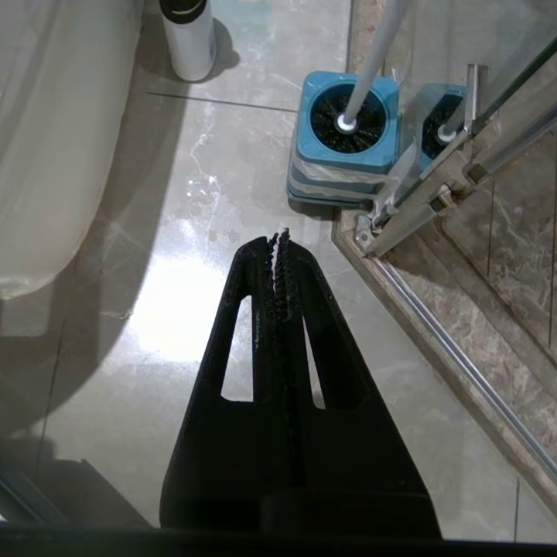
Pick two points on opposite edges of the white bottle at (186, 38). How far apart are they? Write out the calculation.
Real span ≈ 5.8 cm
Endpoints: (168, 42), (213, 34)
Apparent span = √((213 − 168)² + (42 − 34)²) = 46 px
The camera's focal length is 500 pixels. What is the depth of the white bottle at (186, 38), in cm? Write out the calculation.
Distance = focal length × real span ÷ apparent span = 500 × 5.8 ÷ 46 = 63.0 cm
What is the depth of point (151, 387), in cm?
64.1
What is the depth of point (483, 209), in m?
0.651
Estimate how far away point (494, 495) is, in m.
0.611
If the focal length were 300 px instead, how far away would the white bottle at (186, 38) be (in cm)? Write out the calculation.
Distance = focal length × real span ÷ apparent span = 300 × 5.8 ÷ 46 = 37.8 cm
